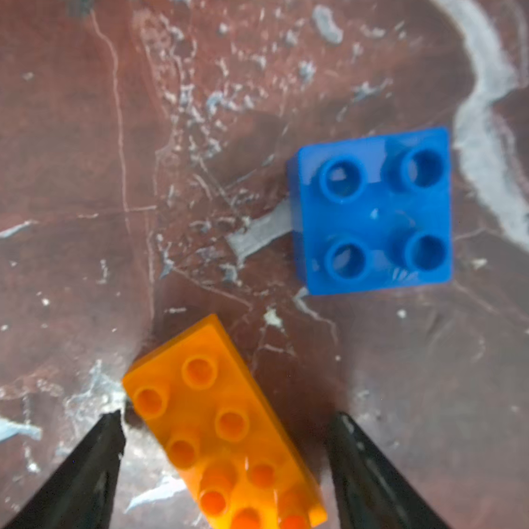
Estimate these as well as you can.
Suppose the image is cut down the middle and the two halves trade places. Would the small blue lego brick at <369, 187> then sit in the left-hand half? yes
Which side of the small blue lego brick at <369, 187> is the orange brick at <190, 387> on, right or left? left
